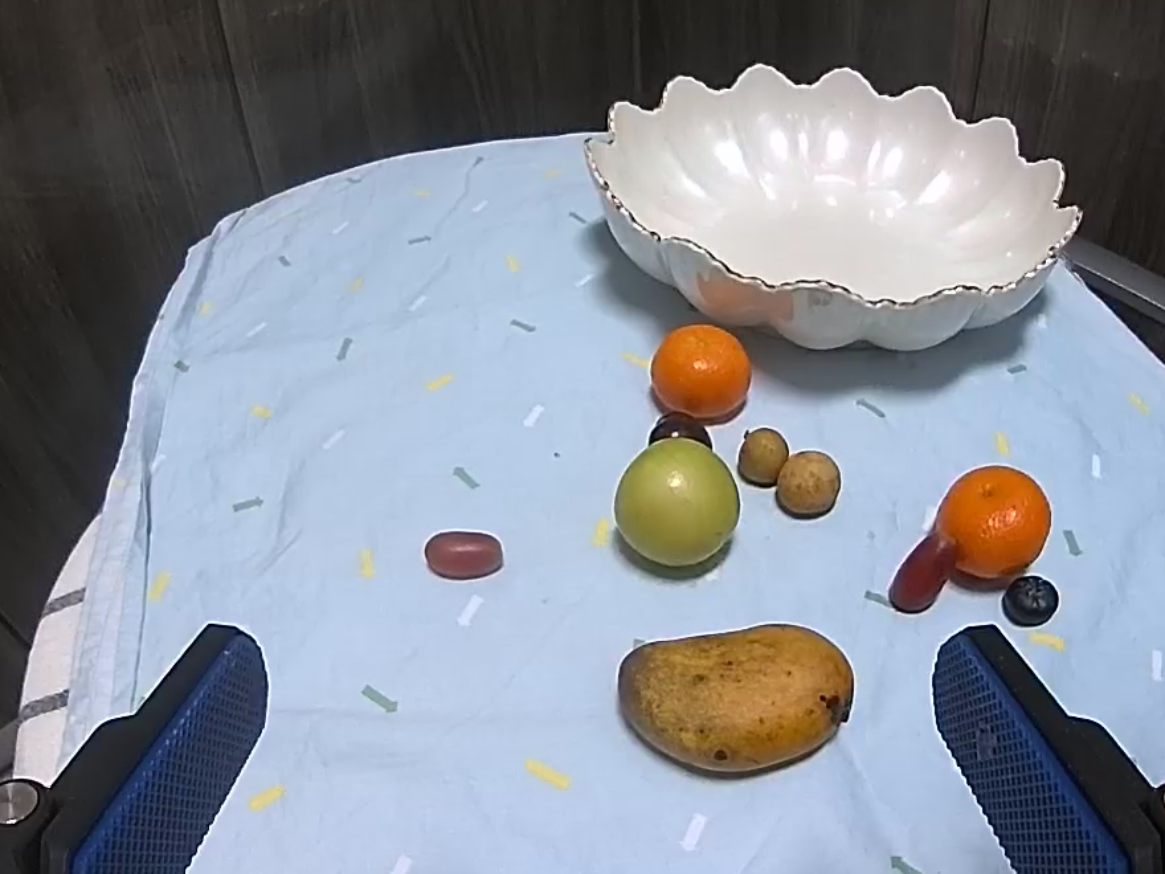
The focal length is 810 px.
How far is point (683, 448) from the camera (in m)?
0.303
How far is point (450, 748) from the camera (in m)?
0.257
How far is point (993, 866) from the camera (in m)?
0.208
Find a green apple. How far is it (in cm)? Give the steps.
Location: (678, 501)
Edge pixels: (632, 549), (721, 460)
Apparent span = sqrt((721 - 632)**2 + (549 - 460)**2) = 126 px
True span ~ 4.7 cm
Depth = focal length * true span / apparent span = 810 * 4.7 / 126 = 30.2 cm
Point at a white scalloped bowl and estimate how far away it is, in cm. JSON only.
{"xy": [825, 213], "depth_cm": 50.6}
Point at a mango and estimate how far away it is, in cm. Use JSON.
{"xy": [759, 698], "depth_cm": 23.5}
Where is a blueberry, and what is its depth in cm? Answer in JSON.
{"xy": [1031, 601], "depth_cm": 27.4}
